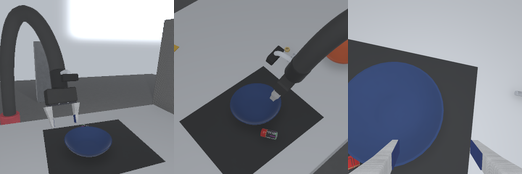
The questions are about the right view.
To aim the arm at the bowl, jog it 0.080 m left and 0.018 m up.
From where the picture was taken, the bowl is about 0.239 m away.
